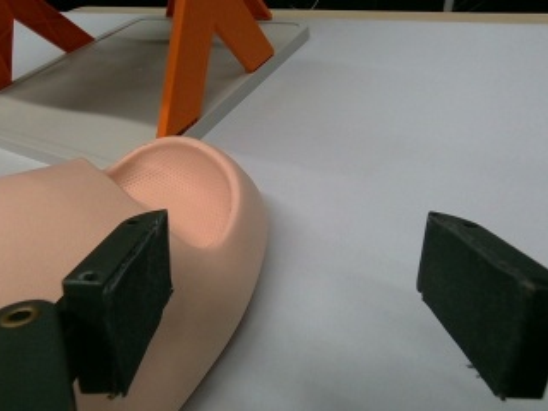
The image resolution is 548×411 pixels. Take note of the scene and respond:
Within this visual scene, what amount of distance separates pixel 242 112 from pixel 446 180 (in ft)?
0.488

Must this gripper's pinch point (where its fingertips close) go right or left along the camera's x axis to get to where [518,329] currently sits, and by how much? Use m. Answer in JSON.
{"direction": "right", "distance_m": 0.040}

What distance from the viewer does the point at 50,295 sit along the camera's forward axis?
0.093 m

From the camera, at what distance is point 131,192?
18.8 cm

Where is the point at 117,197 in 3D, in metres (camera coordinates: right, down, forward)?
(-0.056, -0.003, 0.131)

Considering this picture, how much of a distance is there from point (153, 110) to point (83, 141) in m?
0.054

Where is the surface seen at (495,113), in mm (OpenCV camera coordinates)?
(137, -57, 235)

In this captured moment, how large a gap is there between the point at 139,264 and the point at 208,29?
0.202m

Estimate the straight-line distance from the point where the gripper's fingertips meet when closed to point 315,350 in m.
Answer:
0.055

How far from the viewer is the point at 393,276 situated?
0.158m

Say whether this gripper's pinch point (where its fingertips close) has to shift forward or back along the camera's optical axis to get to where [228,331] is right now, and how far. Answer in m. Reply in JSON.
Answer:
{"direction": "forward", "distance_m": 0.021}

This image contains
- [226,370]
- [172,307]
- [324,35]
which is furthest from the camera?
[324,35]

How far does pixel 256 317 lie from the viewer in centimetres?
15.1

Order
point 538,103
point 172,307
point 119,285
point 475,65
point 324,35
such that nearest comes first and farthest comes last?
point 119,285 → point 172,307 → point 538,103 → point 475,65 → point 324,35

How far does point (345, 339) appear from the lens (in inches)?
5.52

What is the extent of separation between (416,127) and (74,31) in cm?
36.4

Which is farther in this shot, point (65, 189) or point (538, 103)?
point (538, 103)

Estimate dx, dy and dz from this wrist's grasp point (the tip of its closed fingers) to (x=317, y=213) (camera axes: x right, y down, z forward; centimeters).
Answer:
(1.8, -0.3, 7.8)

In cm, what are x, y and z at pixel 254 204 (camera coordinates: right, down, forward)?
(-0.9, 0.0, 15.8)

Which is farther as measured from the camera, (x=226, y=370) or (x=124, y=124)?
(x=124, y=124)

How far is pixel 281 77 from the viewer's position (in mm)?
308

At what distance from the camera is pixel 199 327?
0.122m

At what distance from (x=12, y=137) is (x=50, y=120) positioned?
1.17 inches

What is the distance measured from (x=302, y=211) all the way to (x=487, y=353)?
4.84 inches

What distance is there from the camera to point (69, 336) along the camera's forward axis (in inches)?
2.48

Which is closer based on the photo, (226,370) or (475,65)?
(226,370)

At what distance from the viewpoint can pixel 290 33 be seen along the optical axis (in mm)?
352
